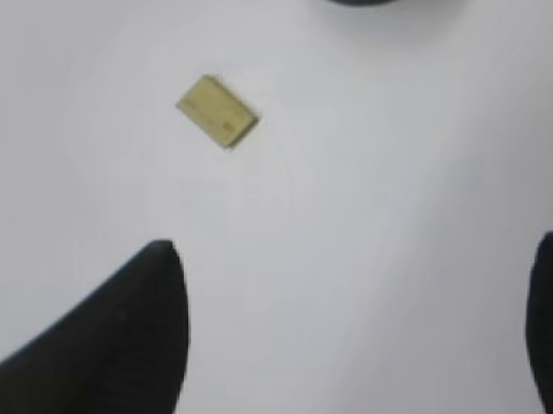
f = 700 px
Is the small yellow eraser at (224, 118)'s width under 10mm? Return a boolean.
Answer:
false
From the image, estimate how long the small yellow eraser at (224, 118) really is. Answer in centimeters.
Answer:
3.3
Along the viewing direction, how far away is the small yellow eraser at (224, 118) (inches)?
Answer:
13.1
